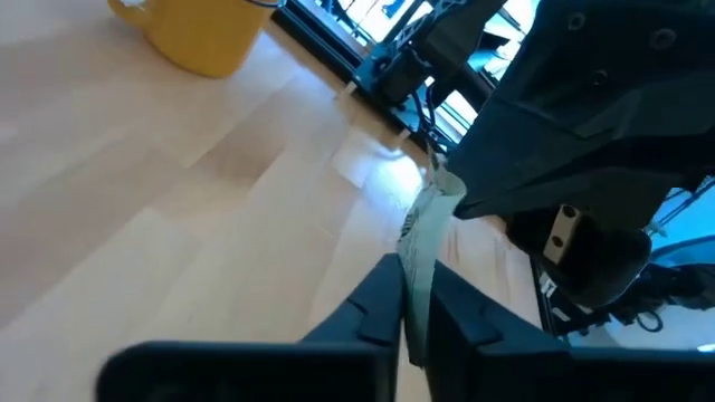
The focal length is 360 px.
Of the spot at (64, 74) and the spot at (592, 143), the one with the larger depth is the spot at (64, 74).
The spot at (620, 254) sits 16.3 centimetres from the camera.
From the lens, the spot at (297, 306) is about 27.9 centimetres away.
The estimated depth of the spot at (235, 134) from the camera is 34.2 centimetres.
